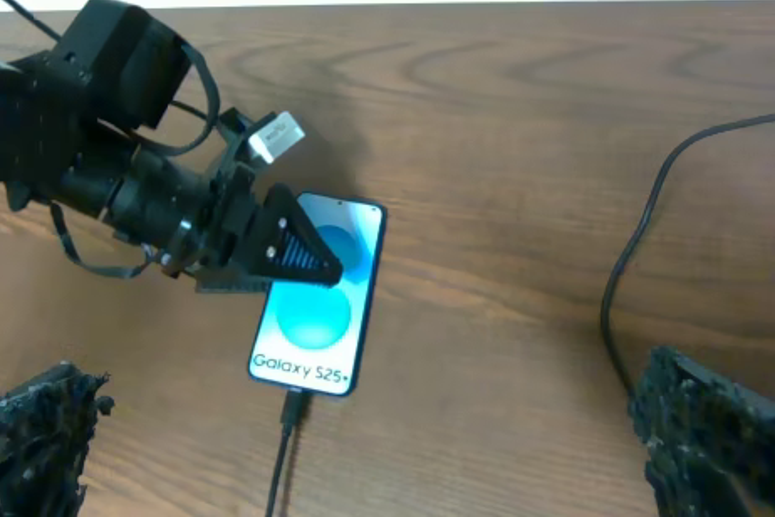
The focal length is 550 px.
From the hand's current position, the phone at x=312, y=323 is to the left.
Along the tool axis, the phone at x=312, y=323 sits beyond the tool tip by twenty-six centimetres.
